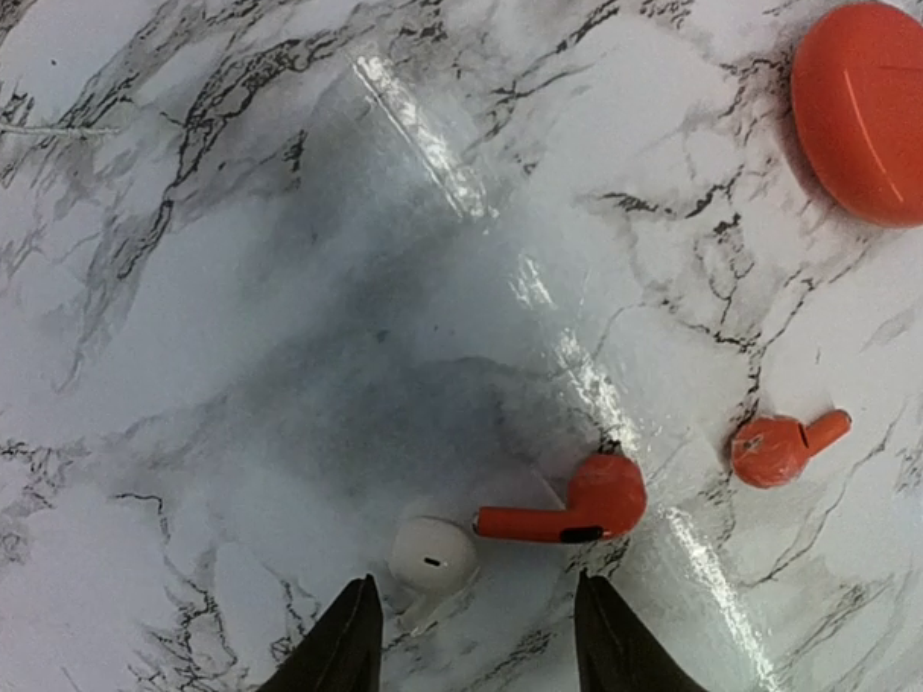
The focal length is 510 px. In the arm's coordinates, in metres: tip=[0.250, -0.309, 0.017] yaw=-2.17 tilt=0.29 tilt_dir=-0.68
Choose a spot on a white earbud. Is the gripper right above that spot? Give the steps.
White earbud: at (435, 555)
Spot straight below the gripper: (477, 577)
Offset right in the picture ≈ -0.007 m
Offset up in the picture ≈ 0.011 m
Picture right, in the arm's axes = (cos(yaw), sin(yaw)) = (cos(-2.17), sin(-2.17)) = (-0.564, -0.826)
Picture up, in the arm's axes = (-sin(yaw), cos(yaw)) = (0.826, -0.564)
Move = offset right × picture right + offset up × picture up = -0.007 × (-0.564, -0.826) + 0.011 × (0.826, -0.564) = (0.013, 0.000) m
New position = tip + move = (0.250, -0.309) + (0.013, 0.000) = (0.263, -0.309) m
Distance to move = √(0.013² + 0.000²) = 0.013 m
Lined up (within 0.02 m)? 0.013 < 0.02, so yes
